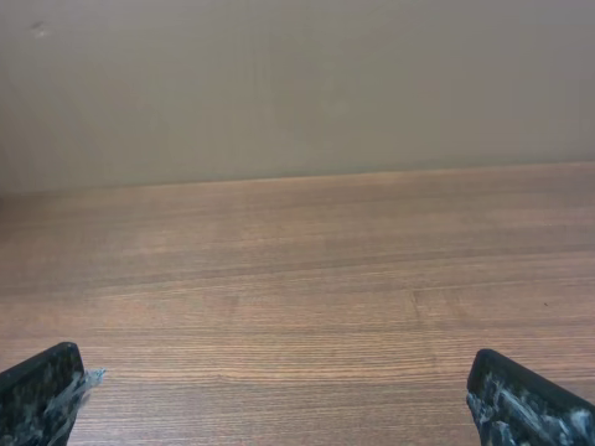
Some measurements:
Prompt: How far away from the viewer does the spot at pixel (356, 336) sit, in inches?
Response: 13.1

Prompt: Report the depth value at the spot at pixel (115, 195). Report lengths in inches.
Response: 24.1

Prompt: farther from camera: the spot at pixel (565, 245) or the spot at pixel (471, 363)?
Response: spot at pixel (565, 245)

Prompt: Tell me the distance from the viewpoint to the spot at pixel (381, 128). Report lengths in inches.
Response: 23.7

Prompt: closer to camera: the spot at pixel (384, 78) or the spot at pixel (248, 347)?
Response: spot at pixel (248, 347)

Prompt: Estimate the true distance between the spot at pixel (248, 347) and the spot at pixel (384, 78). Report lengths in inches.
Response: 16.5

